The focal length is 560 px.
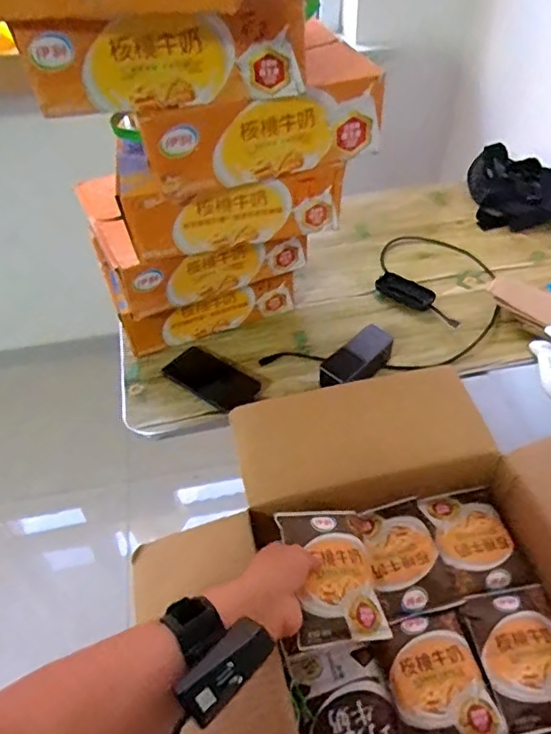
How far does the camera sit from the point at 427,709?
0.53 meters

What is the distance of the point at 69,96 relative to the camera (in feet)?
2.09

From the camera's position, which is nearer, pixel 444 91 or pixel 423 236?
pixel 423 236

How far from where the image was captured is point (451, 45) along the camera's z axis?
57.66 inches

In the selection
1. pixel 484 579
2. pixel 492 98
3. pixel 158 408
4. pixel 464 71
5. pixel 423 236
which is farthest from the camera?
pixel 464 71

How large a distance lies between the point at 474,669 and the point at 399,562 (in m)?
0.12

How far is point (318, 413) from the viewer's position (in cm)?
65.7

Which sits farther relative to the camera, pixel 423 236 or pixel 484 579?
pixel 423 236

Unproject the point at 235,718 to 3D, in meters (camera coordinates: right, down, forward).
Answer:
(-0.034, 0.300, 0.474)

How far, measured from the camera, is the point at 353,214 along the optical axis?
125.3 centimetres

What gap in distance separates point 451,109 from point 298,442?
1291mm

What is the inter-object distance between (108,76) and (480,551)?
673 mm

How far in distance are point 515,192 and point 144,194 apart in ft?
2.79

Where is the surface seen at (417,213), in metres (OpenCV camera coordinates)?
(0.318, -0.344, 1.245)

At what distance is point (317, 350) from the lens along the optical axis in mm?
986

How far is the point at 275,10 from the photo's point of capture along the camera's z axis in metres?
0.57

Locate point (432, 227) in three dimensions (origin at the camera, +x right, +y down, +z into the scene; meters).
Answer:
(0.346, -0.308, 1.222)

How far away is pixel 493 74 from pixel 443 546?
1.21 metres

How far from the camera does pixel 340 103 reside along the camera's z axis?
2.259 feet

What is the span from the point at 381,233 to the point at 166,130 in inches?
25.71

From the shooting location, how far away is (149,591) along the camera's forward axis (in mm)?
598

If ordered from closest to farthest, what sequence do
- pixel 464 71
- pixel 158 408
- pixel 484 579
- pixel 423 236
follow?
pixel 484 579
pixel 158 408
pixel 423 236
pixel 464 71
